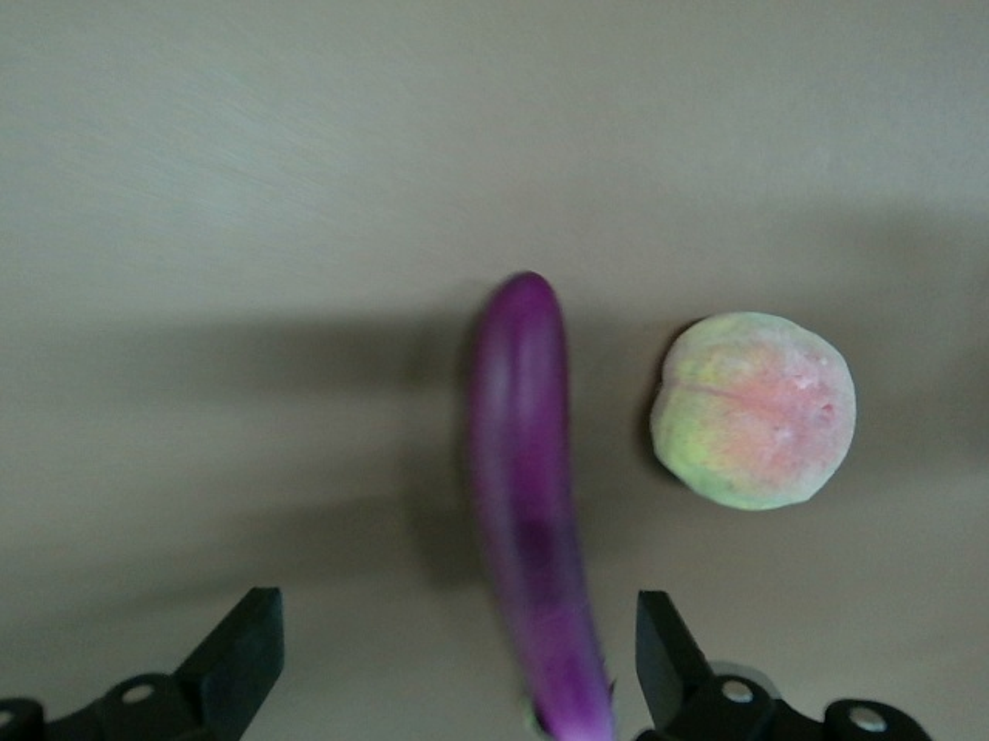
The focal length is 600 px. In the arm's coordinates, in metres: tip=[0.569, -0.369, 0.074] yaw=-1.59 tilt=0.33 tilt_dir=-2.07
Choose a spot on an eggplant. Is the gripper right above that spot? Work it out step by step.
Eggplant: at (533, 494)
Going straight down, the gripper lands at: (412, 484)
Offset right in the picture ≈ 0.043 m
Offset up in the picture ≈ 0.000 m
Picture right, in the arm's axes = (cos(yaw), sin(yaw)) = (cos(-1.59), sin(-1.59)) = (-0.019, -1.000)
Picture up, in the arm's axes = (-sin(yaw), cos(yaw)) = (1.000, -0.019)
Move = offset right · picture right + offset up · picture up = 0.043 · (-0.019, -1.000) + 0.000 · (1.000, -0.019) = (-0.001, -0.043) m
Goal = tip + move = (0.569, -0.369) + (-0.001, -0.043) = (0.568, -0.412) m
Length of the move = √((-0.001)² + (-0.043)²) = 0.043 m
Lined up (within 0.02 m)? 0.043 ≥ 0.02, so no
